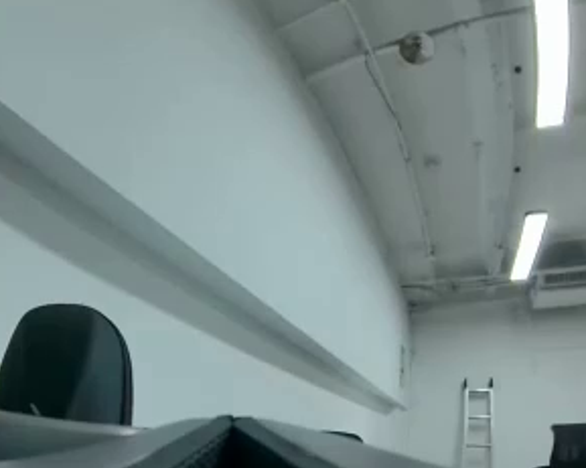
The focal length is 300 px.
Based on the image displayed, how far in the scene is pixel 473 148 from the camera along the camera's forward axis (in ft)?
8.48

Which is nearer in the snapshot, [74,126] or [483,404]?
[74,126]

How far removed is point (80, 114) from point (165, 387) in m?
0.81

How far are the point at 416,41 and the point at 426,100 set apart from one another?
812 millimetres

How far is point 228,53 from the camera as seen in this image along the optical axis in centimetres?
122.7

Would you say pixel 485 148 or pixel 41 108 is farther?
pixel 485 148

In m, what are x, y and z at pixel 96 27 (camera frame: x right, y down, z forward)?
(-0.507, -0.587, 0.653)

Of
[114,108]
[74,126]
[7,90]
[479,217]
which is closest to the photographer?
[7,90]

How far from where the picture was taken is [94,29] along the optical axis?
2.120ft

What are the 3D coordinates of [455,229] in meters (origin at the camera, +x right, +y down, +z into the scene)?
(1.865, -0.069, 3.424)

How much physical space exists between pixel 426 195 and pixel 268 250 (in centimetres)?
240.6

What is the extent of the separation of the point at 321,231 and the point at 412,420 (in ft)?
12.99

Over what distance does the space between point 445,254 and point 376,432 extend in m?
2.29

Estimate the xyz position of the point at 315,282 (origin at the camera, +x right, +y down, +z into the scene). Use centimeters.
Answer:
(11.8, 25.0, 157.9)

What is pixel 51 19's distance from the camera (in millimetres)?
535

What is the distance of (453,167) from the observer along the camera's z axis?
108.98 inches

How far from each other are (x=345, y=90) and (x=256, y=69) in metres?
0.92

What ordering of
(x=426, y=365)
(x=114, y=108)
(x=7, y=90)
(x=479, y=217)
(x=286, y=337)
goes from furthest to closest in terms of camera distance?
(x=426, y=365)
(x=479, y=217)
(x=286, y=337)
(x=114, y=108)
(x=7, y=90)

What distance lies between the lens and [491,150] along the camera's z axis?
8.420 ft

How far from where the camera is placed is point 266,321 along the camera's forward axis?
129.7 centimetres

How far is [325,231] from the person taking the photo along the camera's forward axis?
184.5cm

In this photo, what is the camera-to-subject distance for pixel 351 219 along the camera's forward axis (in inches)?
95.09

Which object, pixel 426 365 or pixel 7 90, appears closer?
pixel 7 90
